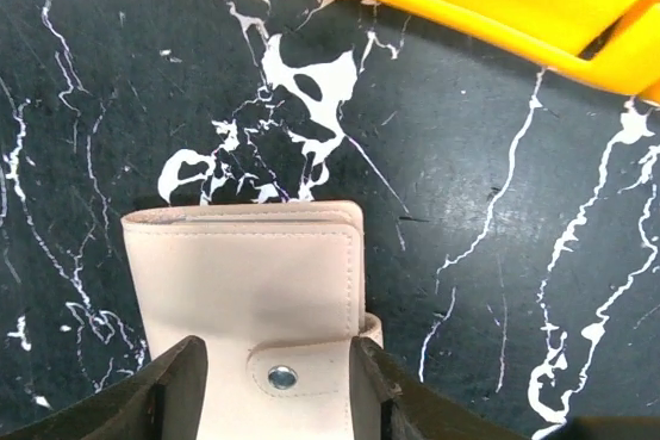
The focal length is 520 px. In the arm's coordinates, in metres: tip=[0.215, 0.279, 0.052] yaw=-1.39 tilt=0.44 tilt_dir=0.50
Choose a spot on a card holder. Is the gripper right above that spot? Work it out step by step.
Card holder: at (246, 270)
Going straight down, the gripper lands at: (285, 313)
Offset right in the picture ≈ -0.013 m
Offset up in the picture ≈ 0.015 m
Picture right, in the arm's axes = (cos(yaw), sin(yaw)) = (cos(-1.39), sin(-1.39)) = (0.180, -0.984)
Picture up, in the arm's axes = (-sin(yaw), cos(yaw)) = (0.984, 0.180)
Move = offset right × picture right + offset up × picture up = -0.013 × (0.180, -0.984) + 0.015 × (0.984, 0.180) = (0.012, 0.015) m
New position = tip + move = (0.215, 0.279) + (0.012, 0.015) = (0.227, 0.294) m
Length of the move = √(0.012² + 0.015²) = 0.019 m
Lined up (within 0.02 m)? 0.019 < 0.02, so yes
